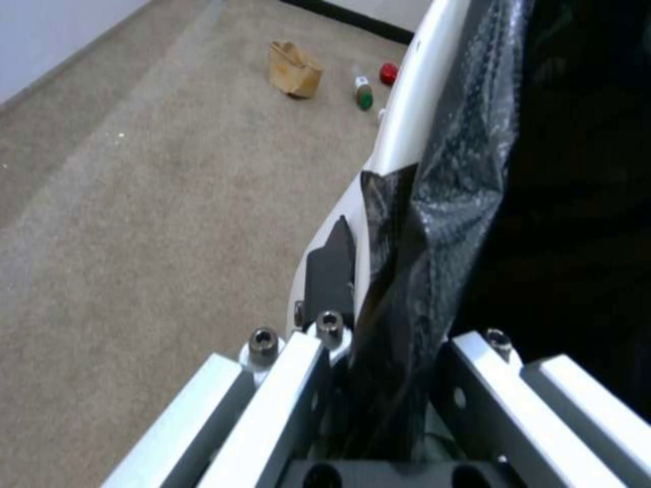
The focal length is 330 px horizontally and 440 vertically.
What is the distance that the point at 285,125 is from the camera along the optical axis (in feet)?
2.74

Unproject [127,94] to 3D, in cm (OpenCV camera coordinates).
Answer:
(-45.2, -25.3, 74.7)

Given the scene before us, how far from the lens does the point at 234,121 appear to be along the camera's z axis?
31.10 inches

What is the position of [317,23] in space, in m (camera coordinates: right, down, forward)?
(-0.032, -0.706, 1.414)

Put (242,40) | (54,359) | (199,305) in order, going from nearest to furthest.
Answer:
(54,359)
(199,305)
(242,40)

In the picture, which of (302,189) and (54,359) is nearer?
(54,359)

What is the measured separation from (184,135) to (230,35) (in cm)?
53.3

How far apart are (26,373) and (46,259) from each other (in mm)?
138

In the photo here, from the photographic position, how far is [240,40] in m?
1.11

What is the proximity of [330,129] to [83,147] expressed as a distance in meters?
0.55

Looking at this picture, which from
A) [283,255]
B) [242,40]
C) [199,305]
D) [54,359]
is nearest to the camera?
[54,359]

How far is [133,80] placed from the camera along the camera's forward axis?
0.79 meters

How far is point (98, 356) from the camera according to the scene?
39.8 centimetres

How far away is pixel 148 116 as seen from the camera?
71.8cm

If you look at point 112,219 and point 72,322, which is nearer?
point 72,322

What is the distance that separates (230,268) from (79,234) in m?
0.23

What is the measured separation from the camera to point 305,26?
136.4 centimetres

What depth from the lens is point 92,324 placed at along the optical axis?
419 millimetres

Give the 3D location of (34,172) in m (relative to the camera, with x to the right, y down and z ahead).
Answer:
(-0.486, -0.087, 0.545)

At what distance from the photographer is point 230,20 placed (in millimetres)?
1186

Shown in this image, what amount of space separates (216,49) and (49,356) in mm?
833

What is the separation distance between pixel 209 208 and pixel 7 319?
0.951ft

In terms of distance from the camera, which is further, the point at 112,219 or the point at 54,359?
the point at 112,219
